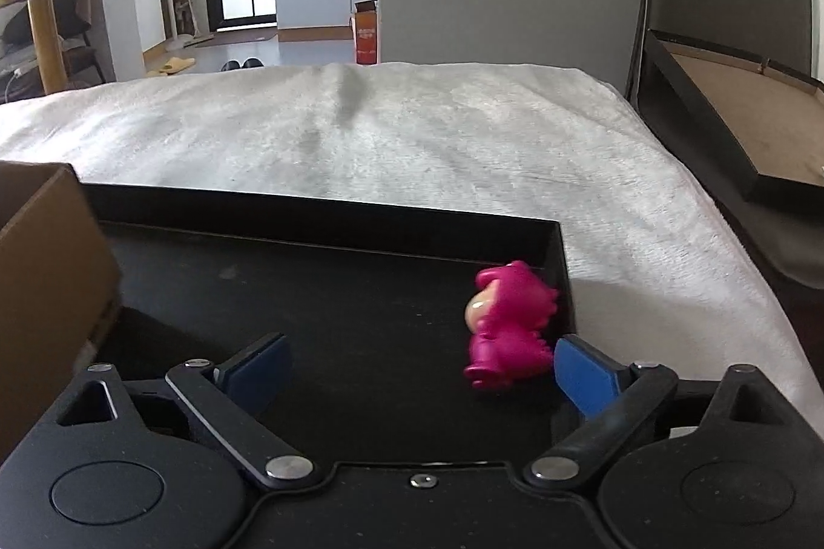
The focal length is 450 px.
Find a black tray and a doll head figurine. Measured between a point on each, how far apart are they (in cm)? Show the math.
Black tray: pixel (369, 290), depth ≈ 22.7 cm
Doll head figurine: pixel (513, 307), depth ≈ 18.2 cm
Gap across the image ≈ 6.5 cm
Depth gap = 22.7 - 18.2 = 4.5 cm
Distance = √(gap across the image² + depth gap²) = √(6.5² + 4.5²) = 7.9 cm
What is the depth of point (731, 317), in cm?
20.7
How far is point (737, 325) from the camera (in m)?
0.20
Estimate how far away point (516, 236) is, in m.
0.23
